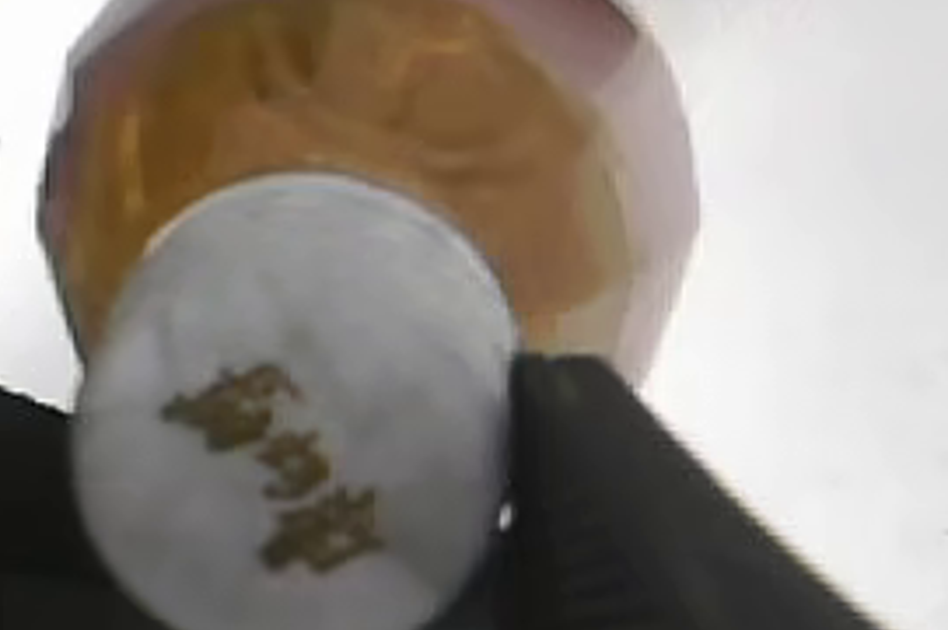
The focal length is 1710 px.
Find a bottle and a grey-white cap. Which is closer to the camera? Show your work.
Bottle: pixel (369, 155), depth ≈ 14.1 cm
Grey-white cap: pixel (299, 376), depth ≈ 10.8 cm
Compare the depths: 10.8 < 14.1
Answer: grey-white cap
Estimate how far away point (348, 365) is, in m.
0.11
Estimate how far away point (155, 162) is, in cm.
14.7
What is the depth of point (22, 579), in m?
0.15
